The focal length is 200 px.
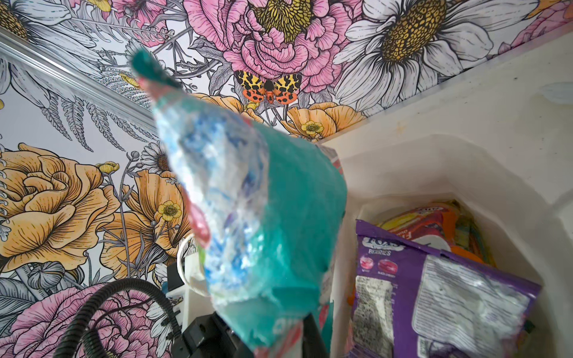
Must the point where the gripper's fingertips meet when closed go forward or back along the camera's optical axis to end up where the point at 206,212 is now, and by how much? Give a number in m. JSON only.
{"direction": "back", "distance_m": 0.035}

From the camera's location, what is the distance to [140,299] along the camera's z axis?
0.524 meters

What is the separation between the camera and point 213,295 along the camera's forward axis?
6.7 cm

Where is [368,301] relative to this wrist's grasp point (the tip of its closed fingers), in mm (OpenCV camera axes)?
(83, 46, 92)

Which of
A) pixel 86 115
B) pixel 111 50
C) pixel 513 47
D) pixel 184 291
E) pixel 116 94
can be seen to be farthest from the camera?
pixel 116 94

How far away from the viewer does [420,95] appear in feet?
1.472

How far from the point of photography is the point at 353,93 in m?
0.476

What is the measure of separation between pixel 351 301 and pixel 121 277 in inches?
22.22

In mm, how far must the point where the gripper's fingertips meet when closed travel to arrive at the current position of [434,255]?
143

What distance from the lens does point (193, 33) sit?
399 mm

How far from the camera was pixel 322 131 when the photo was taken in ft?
1.982

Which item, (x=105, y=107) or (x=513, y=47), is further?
(x=105, y=107)

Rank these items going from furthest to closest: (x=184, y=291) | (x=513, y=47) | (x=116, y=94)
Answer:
(x=116, y=94)
(x=513, y=47)
(x=184, y=291)

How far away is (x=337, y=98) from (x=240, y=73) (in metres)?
0.237

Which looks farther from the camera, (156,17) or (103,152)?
(103,152)

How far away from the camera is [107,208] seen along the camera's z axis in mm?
515

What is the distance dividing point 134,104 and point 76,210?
30.5 cm

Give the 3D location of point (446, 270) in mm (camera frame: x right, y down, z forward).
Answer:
(127, 57, 152)

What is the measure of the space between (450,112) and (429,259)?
355mm

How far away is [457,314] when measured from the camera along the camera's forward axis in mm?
137

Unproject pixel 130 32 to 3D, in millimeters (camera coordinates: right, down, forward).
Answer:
(-307, -302, 410)

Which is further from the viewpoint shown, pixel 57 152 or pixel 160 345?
pixel 160 345

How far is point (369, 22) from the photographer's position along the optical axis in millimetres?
348

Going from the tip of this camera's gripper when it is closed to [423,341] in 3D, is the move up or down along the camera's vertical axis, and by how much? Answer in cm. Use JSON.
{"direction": "down", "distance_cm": 4.9}

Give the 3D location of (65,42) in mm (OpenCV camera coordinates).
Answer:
(-473, -306, 442)

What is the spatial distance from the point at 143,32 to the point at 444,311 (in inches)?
23.93

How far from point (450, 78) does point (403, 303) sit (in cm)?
47.3
